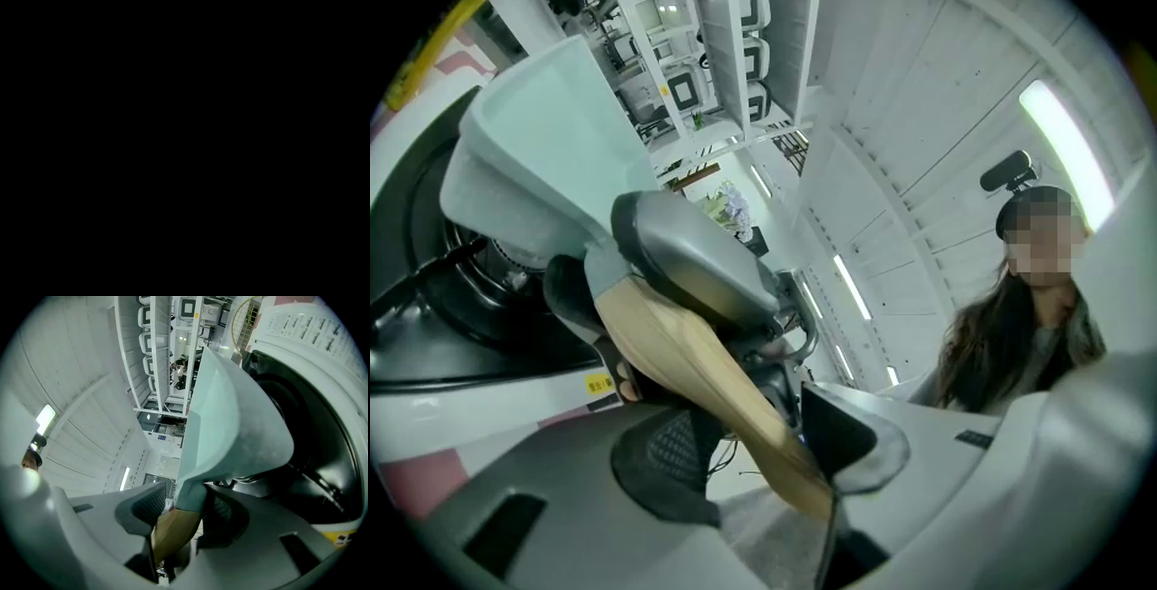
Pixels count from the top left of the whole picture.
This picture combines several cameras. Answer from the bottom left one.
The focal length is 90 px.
Find the depth of point (102,439). 1.64 m.
What's the distance to point (153,430) from the camera position? 4.75 m.
Quick one: depth of point (168,365)? 1.25 m.
